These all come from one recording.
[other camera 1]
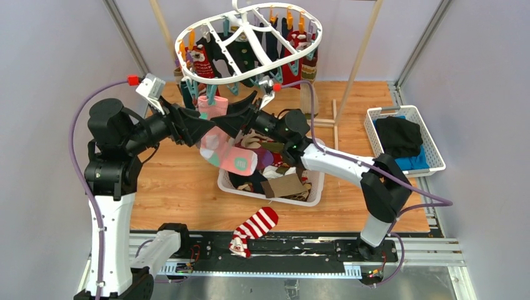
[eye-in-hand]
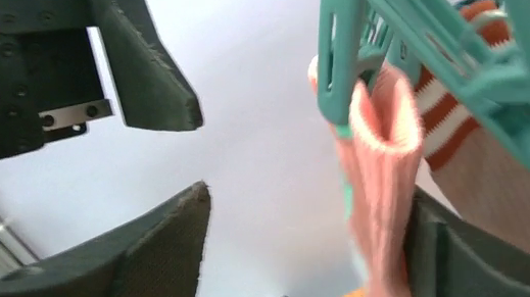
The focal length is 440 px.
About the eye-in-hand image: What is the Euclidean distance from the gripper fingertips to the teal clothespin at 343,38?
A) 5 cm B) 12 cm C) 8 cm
A)
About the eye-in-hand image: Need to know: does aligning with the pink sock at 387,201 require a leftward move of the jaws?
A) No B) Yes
A)
